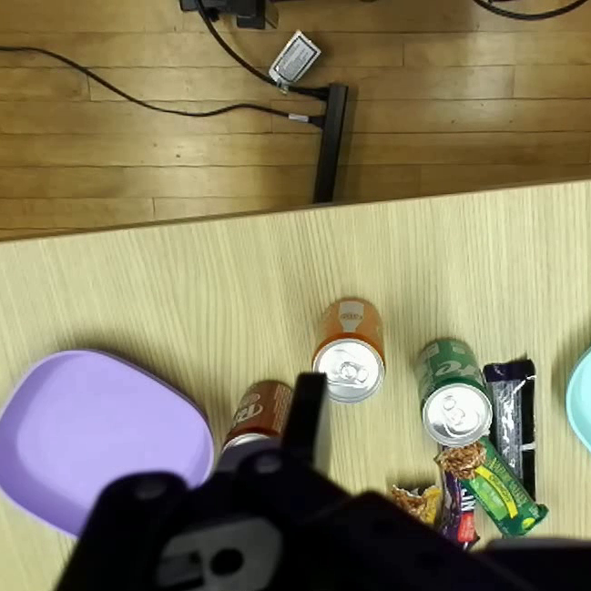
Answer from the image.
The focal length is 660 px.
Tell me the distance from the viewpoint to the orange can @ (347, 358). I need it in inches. 19.7 in
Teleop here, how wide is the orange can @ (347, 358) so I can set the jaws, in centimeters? 5.1 cm
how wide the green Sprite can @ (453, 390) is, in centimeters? 5.0 cm
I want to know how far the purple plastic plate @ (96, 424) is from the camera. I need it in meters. 0.621 m
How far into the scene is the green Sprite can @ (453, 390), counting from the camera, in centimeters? 51.0 cm
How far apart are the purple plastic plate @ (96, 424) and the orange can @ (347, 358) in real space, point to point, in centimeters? 27.7 cm
